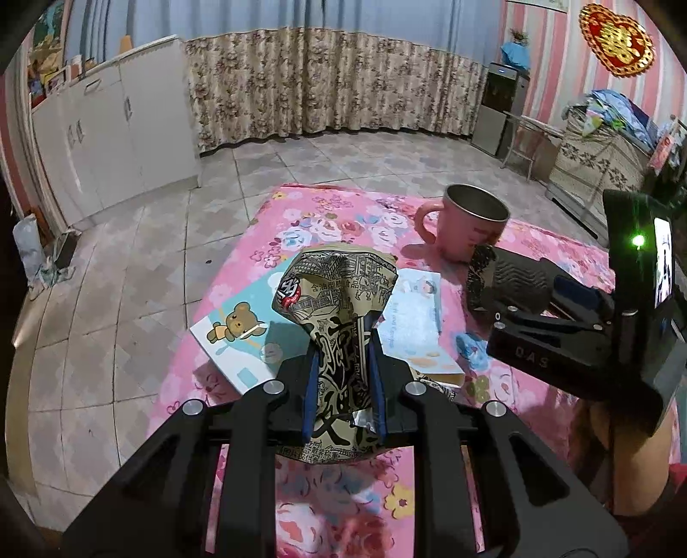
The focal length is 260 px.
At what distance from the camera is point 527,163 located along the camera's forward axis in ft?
6.482

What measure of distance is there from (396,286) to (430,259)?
6.6 cm

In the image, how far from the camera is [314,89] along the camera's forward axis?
5.547ft

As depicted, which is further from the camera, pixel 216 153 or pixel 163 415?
pixel 216 153

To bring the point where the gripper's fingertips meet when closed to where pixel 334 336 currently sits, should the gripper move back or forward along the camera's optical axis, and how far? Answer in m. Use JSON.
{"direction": "back", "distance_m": 0.025}

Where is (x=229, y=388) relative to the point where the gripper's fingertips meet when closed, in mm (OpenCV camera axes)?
(-82, 49, 36)

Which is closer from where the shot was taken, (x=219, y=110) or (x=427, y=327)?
(x=427, y=327)

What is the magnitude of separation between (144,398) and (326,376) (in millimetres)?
768

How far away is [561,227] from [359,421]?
202.1 cm

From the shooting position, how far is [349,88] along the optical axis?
182.1 cm

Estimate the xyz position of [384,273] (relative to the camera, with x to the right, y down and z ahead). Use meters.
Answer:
(0.019, 0.000, 0.123)

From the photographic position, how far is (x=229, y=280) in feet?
0.796

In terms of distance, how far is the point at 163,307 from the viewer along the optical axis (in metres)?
0.749

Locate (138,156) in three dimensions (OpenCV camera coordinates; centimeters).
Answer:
(-111.0, -63.5, 101.4)

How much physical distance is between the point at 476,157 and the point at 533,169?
0.632 m

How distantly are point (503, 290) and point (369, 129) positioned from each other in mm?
2510

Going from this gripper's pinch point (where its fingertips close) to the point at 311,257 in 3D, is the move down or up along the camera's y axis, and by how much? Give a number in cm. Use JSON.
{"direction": "up", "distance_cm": 4.2}

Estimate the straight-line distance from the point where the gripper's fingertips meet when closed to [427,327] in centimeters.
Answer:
11.3

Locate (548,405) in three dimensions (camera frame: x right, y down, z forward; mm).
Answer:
(181, 117, 160)

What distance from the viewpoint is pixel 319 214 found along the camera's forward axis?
1.076 feet

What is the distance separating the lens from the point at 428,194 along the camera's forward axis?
1407mm

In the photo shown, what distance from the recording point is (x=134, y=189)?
3.678ft

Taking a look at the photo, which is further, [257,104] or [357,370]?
[257,104]

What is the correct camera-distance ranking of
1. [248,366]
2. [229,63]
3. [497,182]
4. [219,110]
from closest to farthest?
[248,366] < [229,63] < [219,110] < [497,182]

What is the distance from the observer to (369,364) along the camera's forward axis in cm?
9.3

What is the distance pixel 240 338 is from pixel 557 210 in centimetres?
234.1

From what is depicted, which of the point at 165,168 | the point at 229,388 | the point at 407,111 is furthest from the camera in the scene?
the point at 407,111
